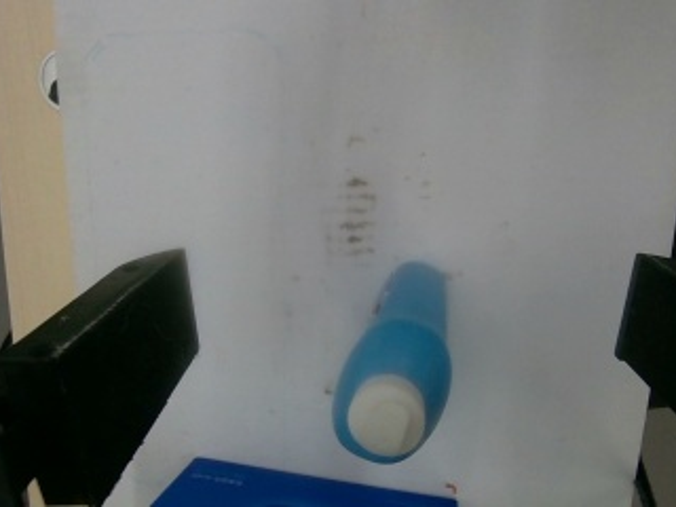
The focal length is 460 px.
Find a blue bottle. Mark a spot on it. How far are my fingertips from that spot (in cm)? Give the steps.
Where the fingertips would meet: at (401, 280), depth ~ 11.2 cm
Blue bottle: at (391, 393), depth ~ 18.8 cm
Forward = object depth - fingertip depth = 18.8 - 11.2 = 7.6 cm
Right of the fingertips ~ 0.4 cm
Down from the fingertips ~ 5.2 cm
Distance = sqrt(forward**2 + right**2 + down**2) = sqrt(7.6**2 + 0.4**2 + 5.2**2) = 9.2 cm
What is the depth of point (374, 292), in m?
0.377
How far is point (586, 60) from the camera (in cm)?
32.4
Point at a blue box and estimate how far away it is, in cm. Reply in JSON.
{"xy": [218, 482], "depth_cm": 39.8}
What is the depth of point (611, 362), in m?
0.354
